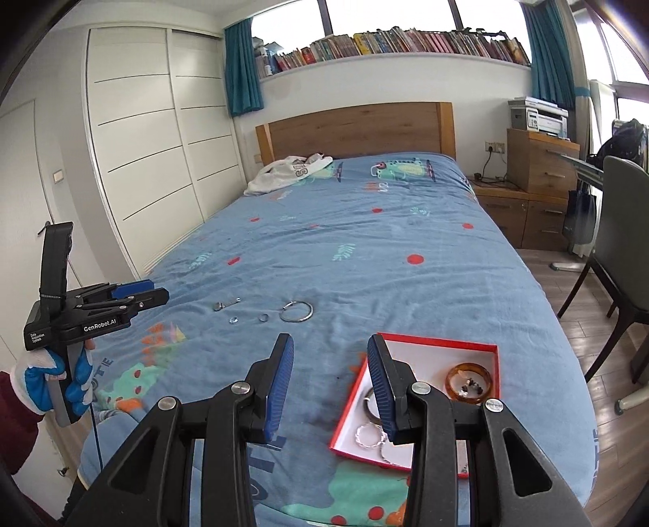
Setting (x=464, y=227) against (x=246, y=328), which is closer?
(x=246, y=328)

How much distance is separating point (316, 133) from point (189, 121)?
0.999 m

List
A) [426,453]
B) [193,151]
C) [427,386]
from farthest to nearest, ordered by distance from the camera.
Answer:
[193,151]
[427,386]
[426,453]

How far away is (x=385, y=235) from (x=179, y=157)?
1509 millimetres

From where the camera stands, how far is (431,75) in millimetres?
1259

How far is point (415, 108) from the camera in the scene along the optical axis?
1.415m

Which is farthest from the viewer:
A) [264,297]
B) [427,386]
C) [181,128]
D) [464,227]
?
[181,128]

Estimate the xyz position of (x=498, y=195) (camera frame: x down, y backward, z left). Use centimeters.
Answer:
(-53.1, -130.1, -109.3)

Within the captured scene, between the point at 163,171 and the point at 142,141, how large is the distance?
0.874ft

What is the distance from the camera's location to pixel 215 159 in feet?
5.673

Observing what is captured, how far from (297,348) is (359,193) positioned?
0.912 metres

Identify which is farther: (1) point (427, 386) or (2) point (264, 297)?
(2) point (264, 297)

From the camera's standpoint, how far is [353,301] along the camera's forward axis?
521 millimetres

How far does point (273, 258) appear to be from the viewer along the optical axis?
0.727m

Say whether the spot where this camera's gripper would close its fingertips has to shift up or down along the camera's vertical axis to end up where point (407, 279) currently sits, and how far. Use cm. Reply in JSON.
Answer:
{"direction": "up", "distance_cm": 3.1}

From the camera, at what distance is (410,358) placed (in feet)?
1.237

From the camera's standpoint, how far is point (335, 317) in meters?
0.483

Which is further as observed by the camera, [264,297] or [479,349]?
[264,297]

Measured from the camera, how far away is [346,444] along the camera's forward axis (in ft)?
0.935

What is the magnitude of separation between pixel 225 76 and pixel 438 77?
1775 millimetres

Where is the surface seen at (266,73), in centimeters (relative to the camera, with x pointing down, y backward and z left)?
(-168.9, -152.5, 53.5)

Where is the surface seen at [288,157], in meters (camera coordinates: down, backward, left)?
(-0.907, -1.742, 0.323)

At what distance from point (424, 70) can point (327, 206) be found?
138.6cm

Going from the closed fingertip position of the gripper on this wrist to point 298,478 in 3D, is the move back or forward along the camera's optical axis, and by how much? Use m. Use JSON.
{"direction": "forward", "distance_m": 0.117}

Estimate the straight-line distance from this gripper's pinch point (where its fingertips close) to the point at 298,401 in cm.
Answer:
27.0

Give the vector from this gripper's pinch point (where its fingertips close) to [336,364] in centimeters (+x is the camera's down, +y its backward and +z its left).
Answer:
(10.7, -26.4, -0.8)

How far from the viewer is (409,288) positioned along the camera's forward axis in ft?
1.727
